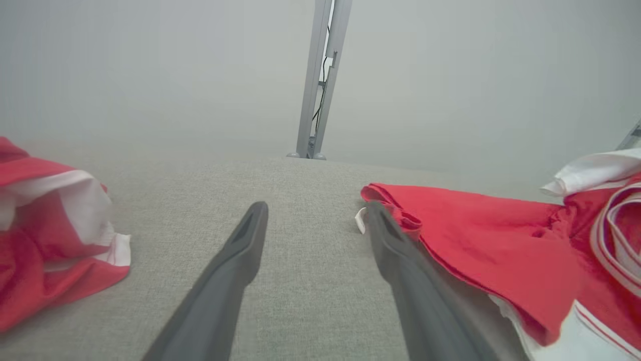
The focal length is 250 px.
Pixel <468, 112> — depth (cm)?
I'd estimate 66.2 centimeters.
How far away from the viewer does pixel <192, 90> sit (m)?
Pixel <192, 90> sits about 0.553 meters away.
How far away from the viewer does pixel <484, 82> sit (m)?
Estimated at 0.621 meters.
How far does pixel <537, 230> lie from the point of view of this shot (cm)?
Maybe 26.5 centimeters.
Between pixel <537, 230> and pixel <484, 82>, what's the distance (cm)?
Just about 50.1 centimeters.
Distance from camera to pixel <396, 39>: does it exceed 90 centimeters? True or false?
false
